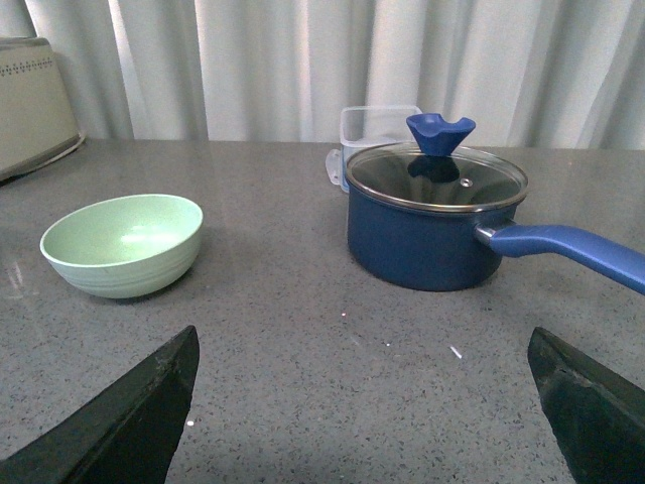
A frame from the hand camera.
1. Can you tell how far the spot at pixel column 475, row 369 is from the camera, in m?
Looks like 0.290 m.
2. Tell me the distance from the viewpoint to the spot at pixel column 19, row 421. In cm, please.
The spot at pixel column 19, row 421 sits about 25.5 cm away.
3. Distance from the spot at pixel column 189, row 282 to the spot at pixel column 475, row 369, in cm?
About 26.0 cm.
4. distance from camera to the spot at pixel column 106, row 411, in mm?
About 68 mm from the camera.
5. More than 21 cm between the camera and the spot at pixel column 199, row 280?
yes
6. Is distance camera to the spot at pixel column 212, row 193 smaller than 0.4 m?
no
